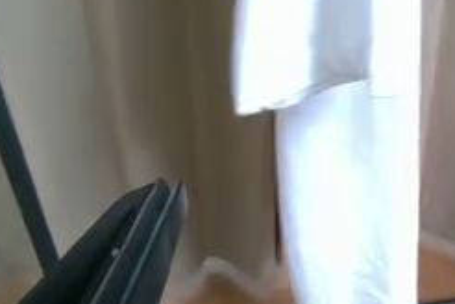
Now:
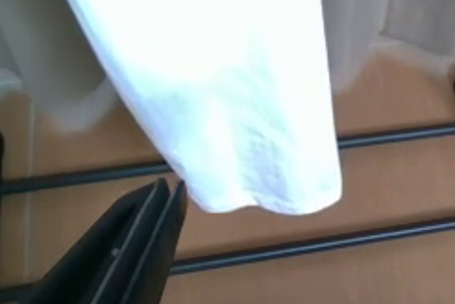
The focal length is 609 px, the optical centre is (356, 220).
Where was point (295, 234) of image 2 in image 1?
out of view
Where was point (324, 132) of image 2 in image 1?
[409, 297]
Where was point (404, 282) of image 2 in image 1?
out of view
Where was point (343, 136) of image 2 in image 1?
out of view
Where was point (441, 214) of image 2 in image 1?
out of view
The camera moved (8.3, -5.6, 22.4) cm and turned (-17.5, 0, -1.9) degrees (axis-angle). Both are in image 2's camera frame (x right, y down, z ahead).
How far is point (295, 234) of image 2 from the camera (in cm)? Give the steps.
In image 1: out of view, so can't triangulate
Depth ≈ 85.9 cm
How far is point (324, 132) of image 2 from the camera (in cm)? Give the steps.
In image 1: (409, 297)
Lens distortion: small
Corrected for the turn = (409, 297) rotated by (17.5, 0, 1.9) degrees = (410, 111)
Shift in x = 410 - 324 = 86 px
Pixels from centre = 410 - 356 = 54 px
Depth = (focal length × move right - pixels from centre × move ahead) / shift = (609 × 8.3 - 54 × 22.4) / 86 = (5054.7 - 1209.6) / 86 = 3845.1 / 86 = 44.7 cm
